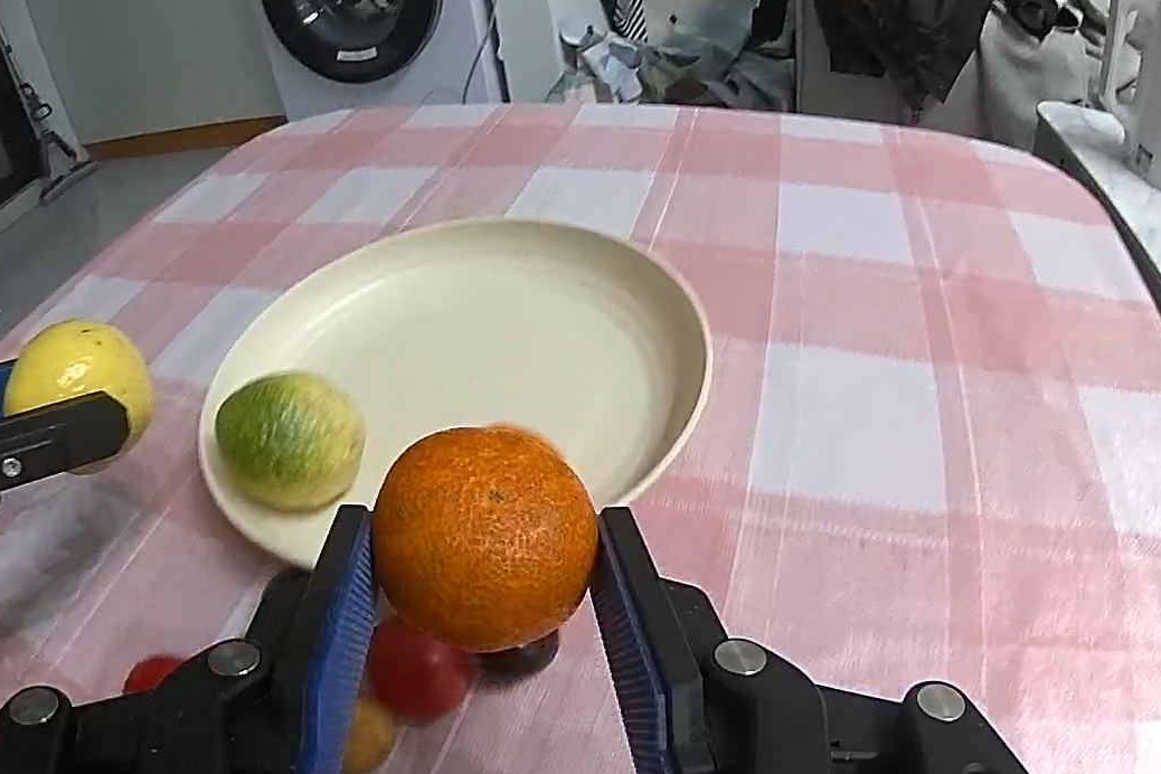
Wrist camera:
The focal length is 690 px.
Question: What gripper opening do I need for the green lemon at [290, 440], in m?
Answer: Approximately 0.054 metres.

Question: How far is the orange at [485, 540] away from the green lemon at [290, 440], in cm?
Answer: Approximately 13.4 centimetres.

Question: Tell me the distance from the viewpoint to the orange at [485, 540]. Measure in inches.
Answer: Approximately 4.2 inches.

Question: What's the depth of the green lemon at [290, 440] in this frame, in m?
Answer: Approximately 0.223 metres.

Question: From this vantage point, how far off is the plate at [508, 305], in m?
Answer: Approximately 0.318 metres.

